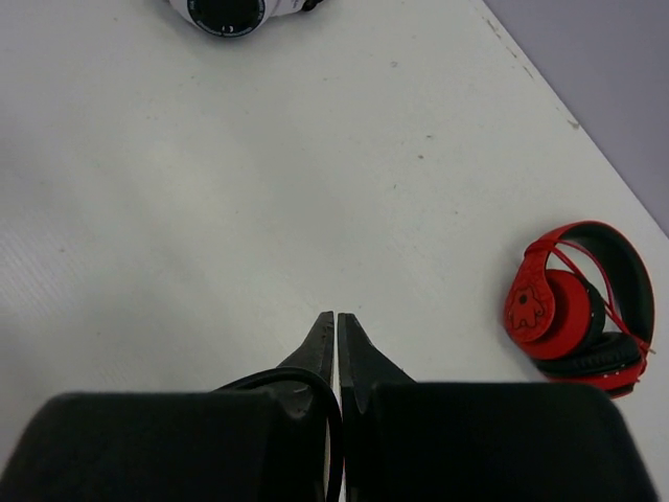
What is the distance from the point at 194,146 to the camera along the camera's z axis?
0.38m

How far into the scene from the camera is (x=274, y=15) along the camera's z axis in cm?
39.5

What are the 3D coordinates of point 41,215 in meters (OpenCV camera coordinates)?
(-0.247, -0.031, 0.336)

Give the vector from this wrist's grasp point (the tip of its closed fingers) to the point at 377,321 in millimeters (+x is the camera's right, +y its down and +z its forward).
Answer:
(38, 41, 244)

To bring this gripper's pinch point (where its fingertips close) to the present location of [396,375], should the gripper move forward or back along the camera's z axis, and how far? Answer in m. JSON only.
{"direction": "back", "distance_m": 0.059}

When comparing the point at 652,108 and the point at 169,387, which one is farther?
the point at 652,108

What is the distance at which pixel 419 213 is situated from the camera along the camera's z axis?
422 millimetres

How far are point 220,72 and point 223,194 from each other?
122 millimetres

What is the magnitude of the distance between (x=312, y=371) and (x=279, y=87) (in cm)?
37.5

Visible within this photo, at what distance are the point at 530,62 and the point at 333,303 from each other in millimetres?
382

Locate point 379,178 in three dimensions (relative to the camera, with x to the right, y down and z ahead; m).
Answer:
(0.041, -0.077, 0.418)

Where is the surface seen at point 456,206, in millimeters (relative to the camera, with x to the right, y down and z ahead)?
(123, -50, 435)

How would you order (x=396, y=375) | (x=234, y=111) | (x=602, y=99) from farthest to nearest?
(x=602, y=99) > (x=234, y=111) > (x=396, y=375)

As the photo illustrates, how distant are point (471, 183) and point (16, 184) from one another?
0.42 m

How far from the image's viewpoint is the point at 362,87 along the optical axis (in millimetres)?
430

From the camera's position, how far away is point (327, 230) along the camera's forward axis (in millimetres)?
395

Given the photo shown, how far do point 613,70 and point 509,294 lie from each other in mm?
270

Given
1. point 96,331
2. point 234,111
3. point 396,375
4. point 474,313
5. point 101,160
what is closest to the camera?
point 396,375

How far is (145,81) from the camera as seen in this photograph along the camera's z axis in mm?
375

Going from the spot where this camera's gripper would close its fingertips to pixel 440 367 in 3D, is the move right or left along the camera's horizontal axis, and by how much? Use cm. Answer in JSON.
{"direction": "right", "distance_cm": 10.0}

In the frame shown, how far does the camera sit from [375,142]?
1.389ft

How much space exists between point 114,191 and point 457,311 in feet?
1.11

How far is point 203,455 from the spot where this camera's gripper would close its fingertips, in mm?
118

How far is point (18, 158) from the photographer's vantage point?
1.112 feet

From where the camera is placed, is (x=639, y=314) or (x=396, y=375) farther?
(x=639, y=314)

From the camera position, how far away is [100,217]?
13.68 inches

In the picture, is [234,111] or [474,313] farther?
[474,313]
